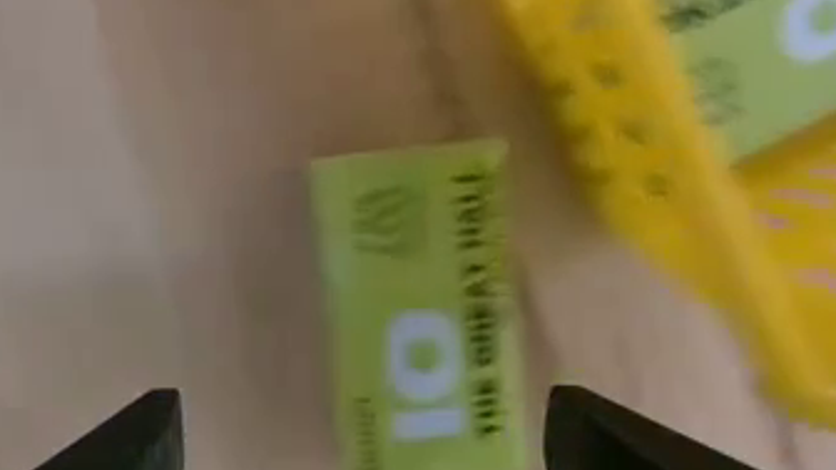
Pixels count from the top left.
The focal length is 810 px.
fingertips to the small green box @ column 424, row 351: 0.7 in
